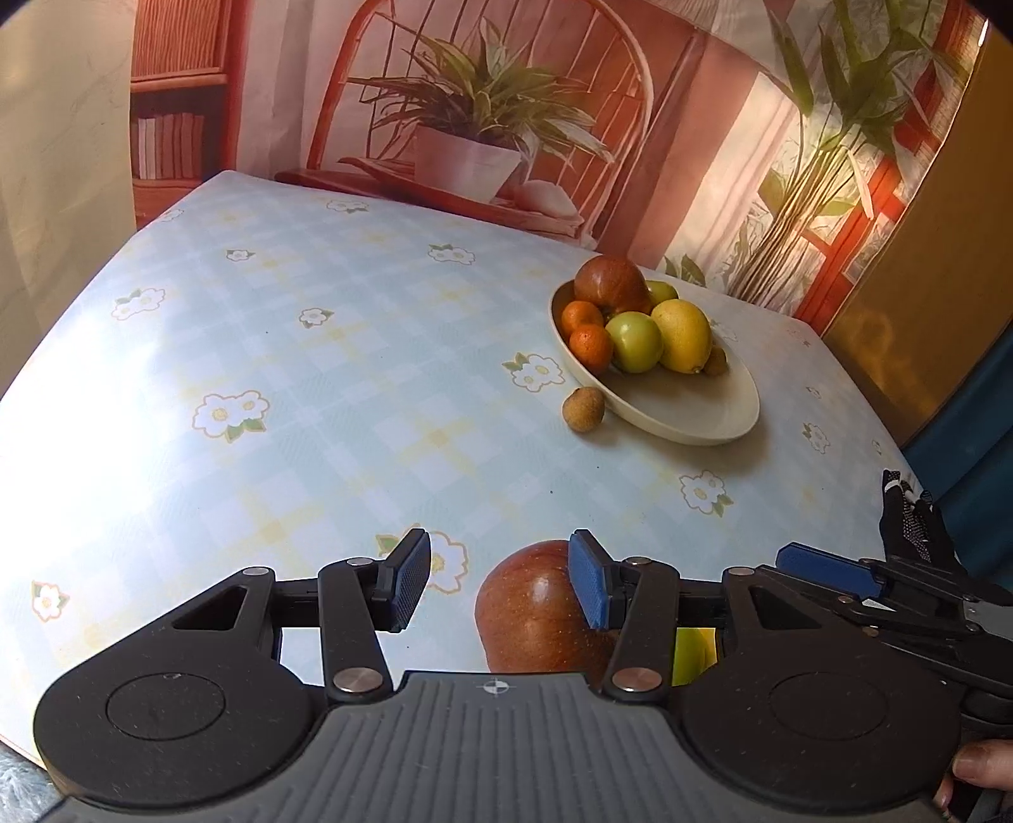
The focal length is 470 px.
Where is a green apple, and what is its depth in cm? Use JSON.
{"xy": [635, 340], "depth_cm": 33.0}
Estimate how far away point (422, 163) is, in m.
0.547
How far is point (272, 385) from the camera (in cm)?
26.1
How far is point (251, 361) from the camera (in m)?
0.268
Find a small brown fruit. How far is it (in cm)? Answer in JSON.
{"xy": [583, 408], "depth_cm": 29.4}
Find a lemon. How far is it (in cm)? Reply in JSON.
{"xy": [682, 335], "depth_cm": 34.8}
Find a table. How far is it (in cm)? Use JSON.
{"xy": [285, 379], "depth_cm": 26.7}
